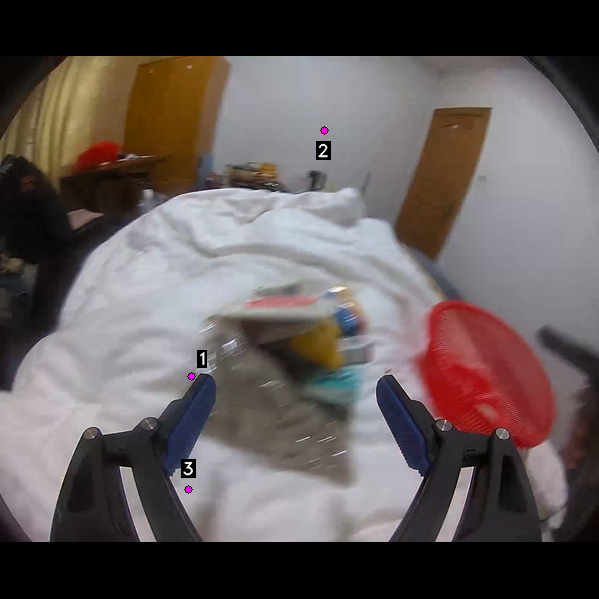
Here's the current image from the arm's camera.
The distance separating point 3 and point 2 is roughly 267 centimeters.
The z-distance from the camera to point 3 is 13 centimeters.
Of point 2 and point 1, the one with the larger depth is point 2.
